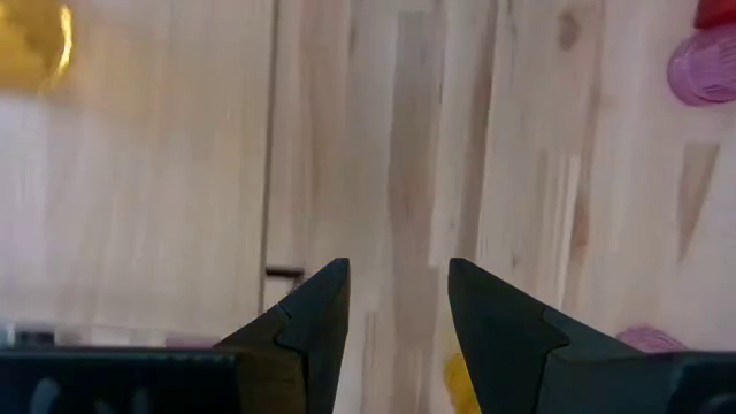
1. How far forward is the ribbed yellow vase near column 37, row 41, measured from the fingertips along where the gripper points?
Around 9.8 centimetres to go.
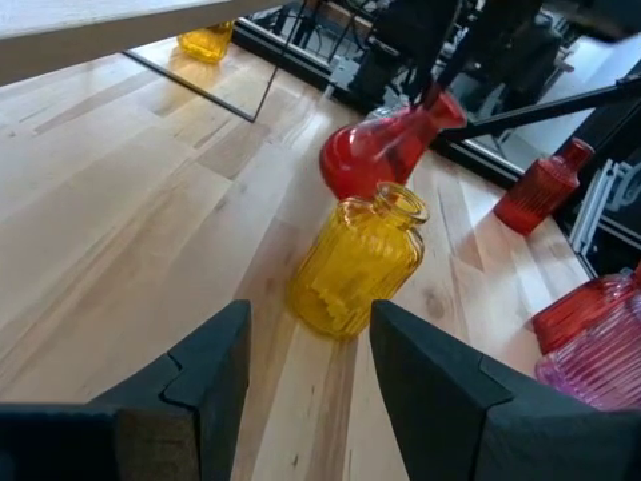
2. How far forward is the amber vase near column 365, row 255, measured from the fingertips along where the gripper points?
Around 13.5 centimetres to go.
